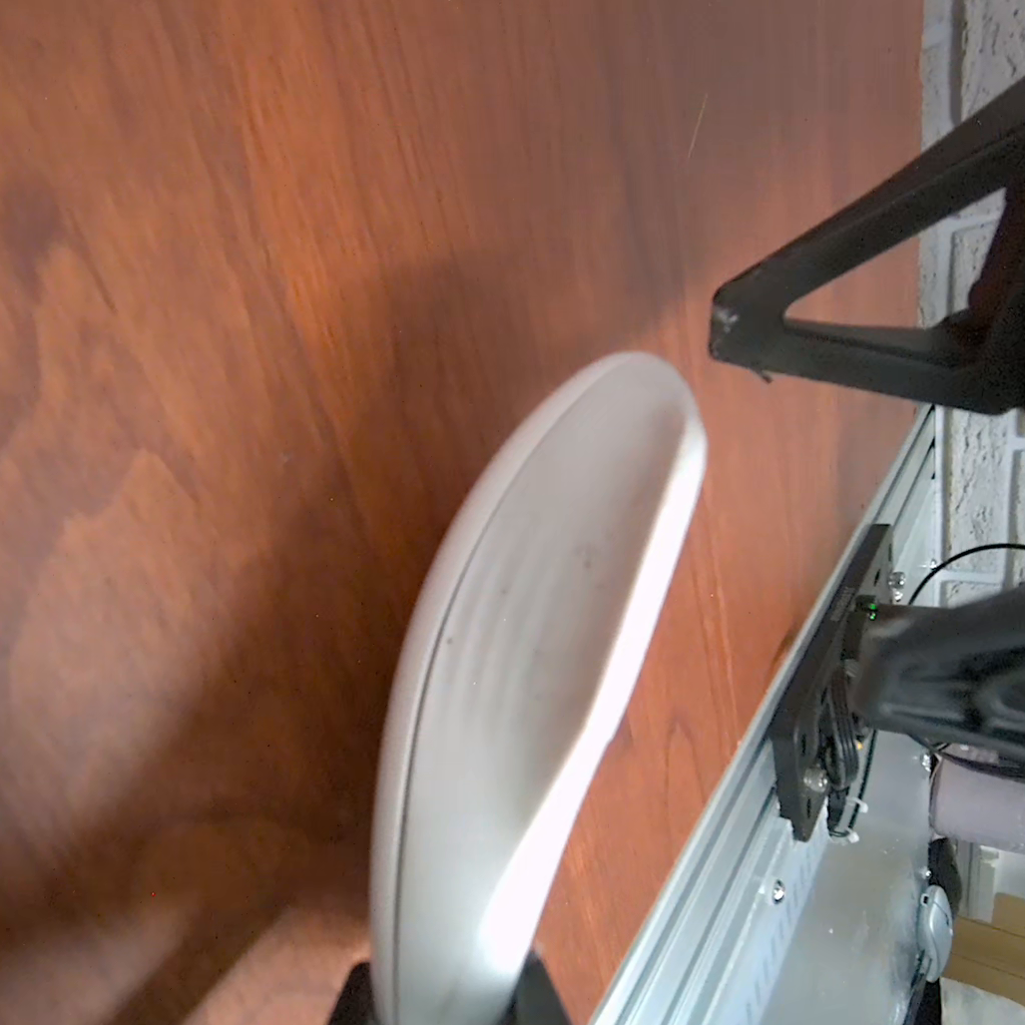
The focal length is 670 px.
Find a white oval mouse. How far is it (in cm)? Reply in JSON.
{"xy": [535, 720], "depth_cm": 8.8}
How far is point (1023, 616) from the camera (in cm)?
8.6
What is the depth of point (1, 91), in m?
0.073
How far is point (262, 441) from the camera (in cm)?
9.9
